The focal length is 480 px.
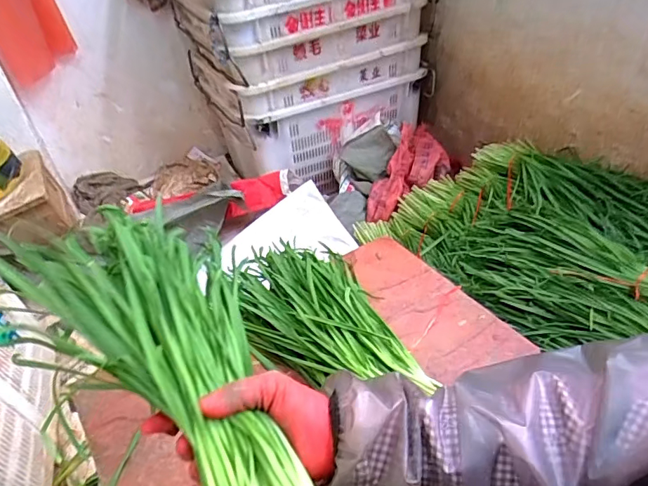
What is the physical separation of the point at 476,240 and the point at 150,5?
138.2 cm

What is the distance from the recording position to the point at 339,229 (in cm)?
145.7

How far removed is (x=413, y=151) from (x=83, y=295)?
1377 mm

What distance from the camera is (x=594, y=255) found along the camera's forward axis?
3.411 ft

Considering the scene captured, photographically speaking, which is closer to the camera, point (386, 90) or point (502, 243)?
point (502, 243)

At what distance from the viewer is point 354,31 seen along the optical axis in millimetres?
1635

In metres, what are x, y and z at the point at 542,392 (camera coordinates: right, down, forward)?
(0.173, 0.119, 0.360)

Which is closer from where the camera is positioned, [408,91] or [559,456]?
[559,456]

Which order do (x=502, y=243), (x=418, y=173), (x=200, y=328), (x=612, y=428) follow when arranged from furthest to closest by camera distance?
(x=418, y=173) → (x=502, y=243) → (x=200, y=328) → (x=612, y=428)

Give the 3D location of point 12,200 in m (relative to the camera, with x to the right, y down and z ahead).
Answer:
(-0.841, -0.106, 1.413)

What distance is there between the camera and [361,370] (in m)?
0.642

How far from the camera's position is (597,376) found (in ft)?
1.212

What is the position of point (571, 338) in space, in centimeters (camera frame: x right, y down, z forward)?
(50.8, 19.8, 93.7)

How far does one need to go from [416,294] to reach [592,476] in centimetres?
54.8

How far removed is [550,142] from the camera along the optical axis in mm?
1404

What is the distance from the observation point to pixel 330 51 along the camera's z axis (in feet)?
5.324

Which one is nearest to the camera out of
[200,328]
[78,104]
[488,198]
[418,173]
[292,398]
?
[292,398]

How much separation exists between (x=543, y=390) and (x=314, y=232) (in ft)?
3.617

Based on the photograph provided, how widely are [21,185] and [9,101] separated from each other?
1.097 feet

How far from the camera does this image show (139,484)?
1.951 ft

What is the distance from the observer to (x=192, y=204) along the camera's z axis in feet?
4.762

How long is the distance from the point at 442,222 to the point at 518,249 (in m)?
0.294
